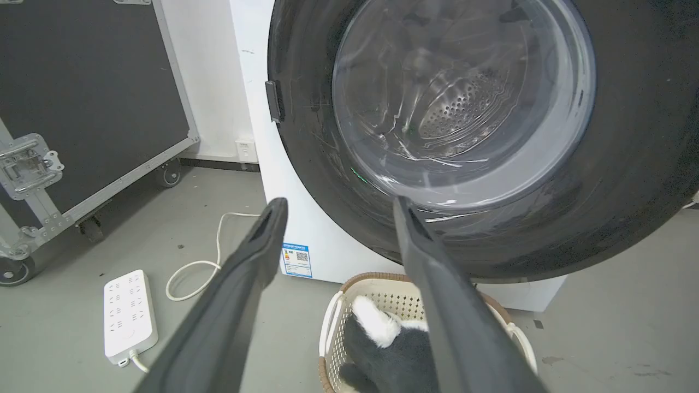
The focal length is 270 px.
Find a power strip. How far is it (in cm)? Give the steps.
Position in the image: (129, 318)
Endpoints: (104, 323), (153, 314)
Span in pixels = sqrt((153 - 104)**2 + (323 - 314)**2) = 50 px
Physical span ~ 11.3 cm
Depth = focal length * physical span / span in pixels = 270 * 11.3 / 50 = 61.0 cm
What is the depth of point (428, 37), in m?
0.376
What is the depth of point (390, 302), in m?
0.538
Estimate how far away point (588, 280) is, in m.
0.678
